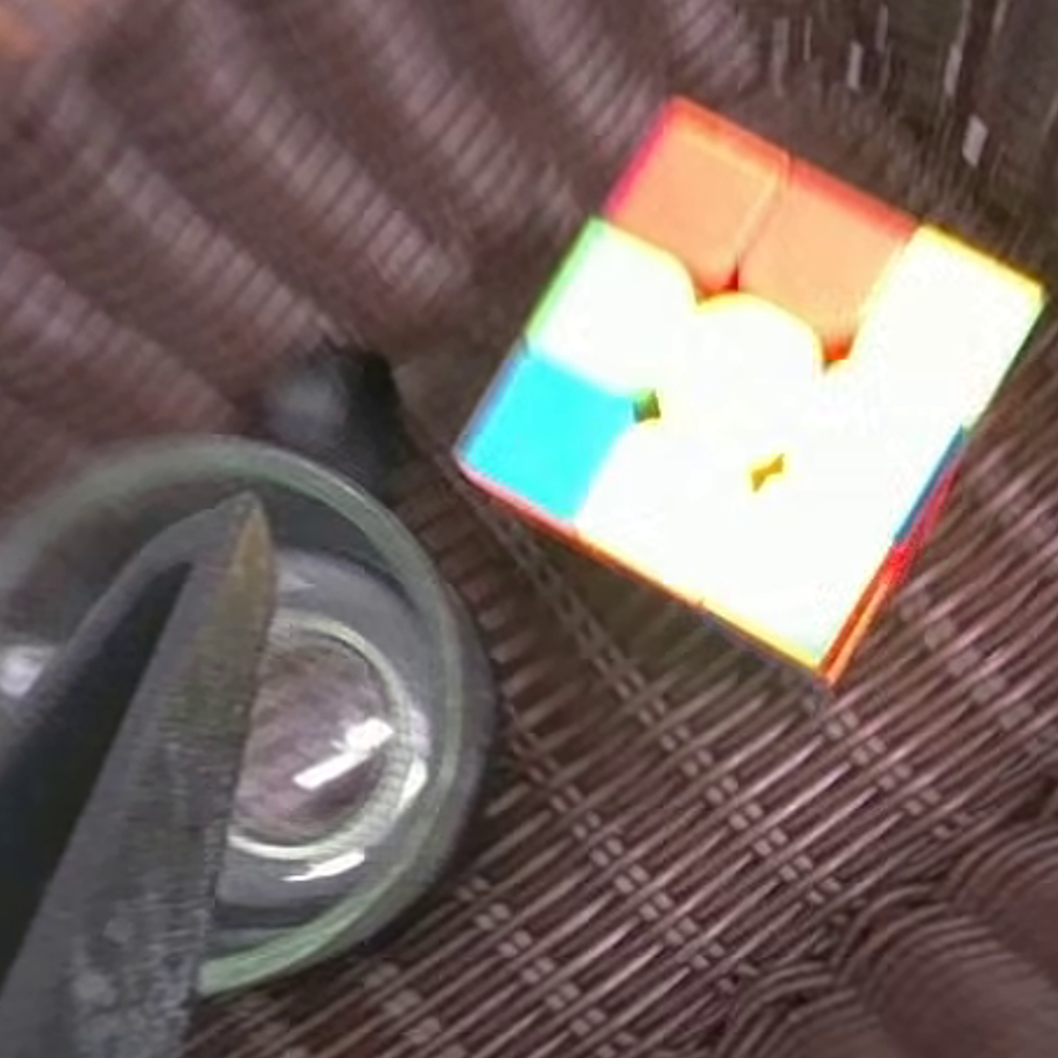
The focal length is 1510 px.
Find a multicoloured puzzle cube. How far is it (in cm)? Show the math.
Pixel: (750, 377)
Endpoints: (559, 276), (944, 487)
Span in the image = sqrt((944 - 559)**2 + (487 - 276)**2) = 439 px
Actual span ~ 5.9 cm
Depth = focal length * actual span / span in the image = 1510 * 5.9 / 439 = 20.3 cm
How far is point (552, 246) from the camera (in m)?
0.271
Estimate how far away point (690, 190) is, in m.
0.205
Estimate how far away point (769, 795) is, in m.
0.254
